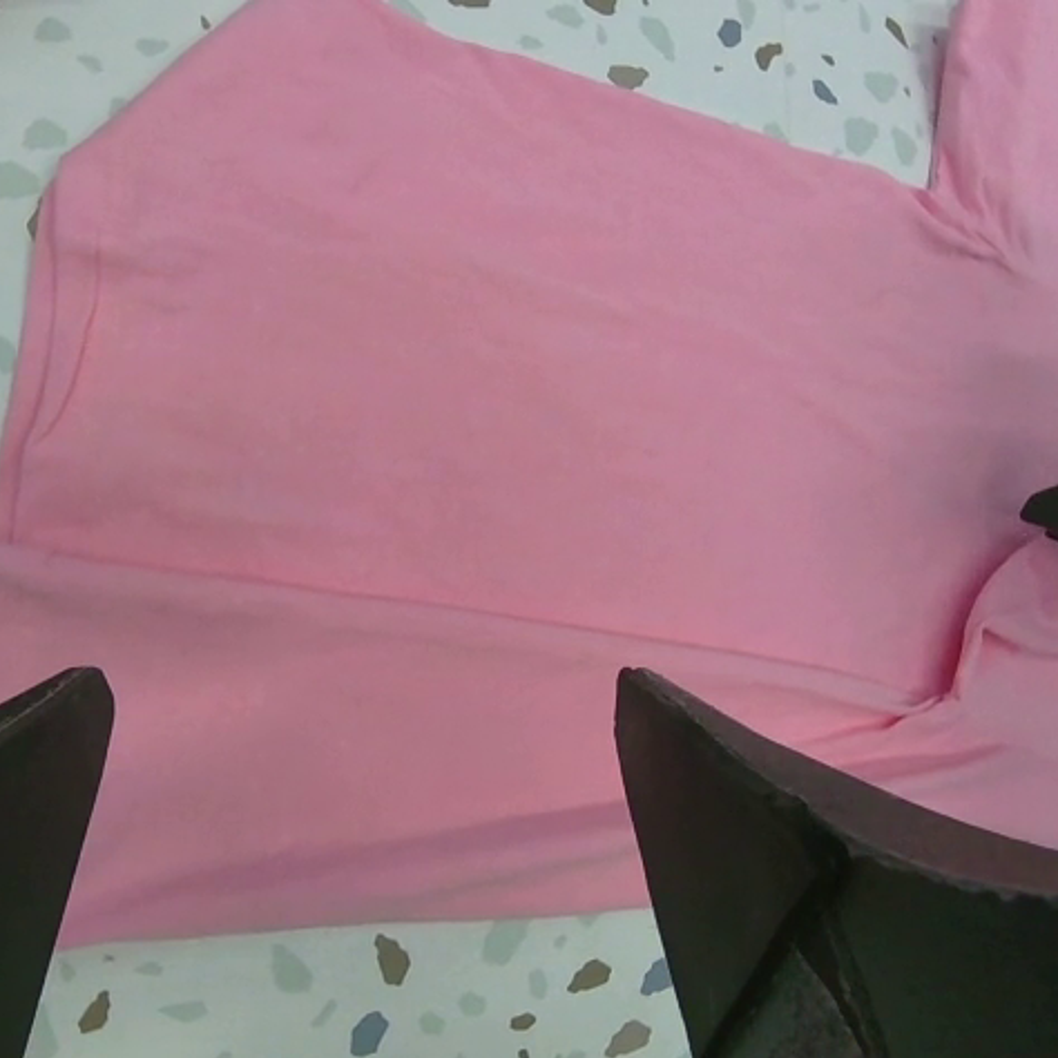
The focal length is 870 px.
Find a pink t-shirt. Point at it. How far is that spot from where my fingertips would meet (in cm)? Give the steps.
Where the fingertips would meet: at (359, 686), depth ≈ 14.8 cm
Pink t-shirt: at (465, 380), depth ≈ 33.8 cm
Forward = object depth - fingertip depth = 33.8 - 14.8 = 19.0 cm
Right of the fingertips ≈ 3.1 cm
Down from the fingertips ≈ -8.7 cm
Distance = sqrt(forward^2 + right^2 + down^2) = sqrt(19.0^2 + 3.1^2 + (-8.7)^2) = 21.1 cm
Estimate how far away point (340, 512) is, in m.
0.317
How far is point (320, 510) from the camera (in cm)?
31.5
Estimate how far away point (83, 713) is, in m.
0.135
